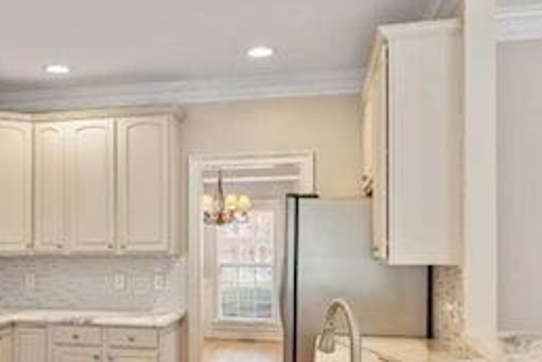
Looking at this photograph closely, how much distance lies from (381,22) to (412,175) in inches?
39.8

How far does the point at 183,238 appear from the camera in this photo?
460 cm

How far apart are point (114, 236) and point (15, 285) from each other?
40.0 inches

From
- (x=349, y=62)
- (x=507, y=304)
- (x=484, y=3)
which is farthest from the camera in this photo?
(x=349, y=62)

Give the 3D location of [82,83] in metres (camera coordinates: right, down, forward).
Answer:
(-1.39, -0.72, 4.57)

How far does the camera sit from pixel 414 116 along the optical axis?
9.73 feet

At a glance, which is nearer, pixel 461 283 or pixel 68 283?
pixel 461 283

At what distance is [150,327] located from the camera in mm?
4117

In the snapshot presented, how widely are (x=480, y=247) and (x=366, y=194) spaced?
1.37 metres

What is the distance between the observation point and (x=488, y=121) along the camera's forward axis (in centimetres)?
278

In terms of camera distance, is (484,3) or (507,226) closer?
(484,3)

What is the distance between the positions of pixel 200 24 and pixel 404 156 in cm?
129

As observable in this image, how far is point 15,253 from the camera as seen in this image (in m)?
4.33

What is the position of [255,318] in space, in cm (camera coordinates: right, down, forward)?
(-27, 209, 964)

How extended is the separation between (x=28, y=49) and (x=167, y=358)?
7.24 feet

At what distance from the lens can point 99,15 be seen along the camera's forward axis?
3212 mm

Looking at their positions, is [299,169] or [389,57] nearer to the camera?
[389,57]

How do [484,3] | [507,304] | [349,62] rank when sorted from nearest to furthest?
[484,3] → [507,304] → [349,62]

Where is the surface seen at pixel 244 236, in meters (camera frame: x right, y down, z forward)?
(-0.45, 0.88, 9.93)

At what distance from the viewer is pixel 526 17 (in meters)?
3.48

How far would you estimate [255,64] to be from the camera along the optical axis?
4290 mm

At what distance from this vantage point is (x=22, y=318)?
4.12 m

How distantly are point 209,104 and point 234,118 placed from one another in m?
0.22
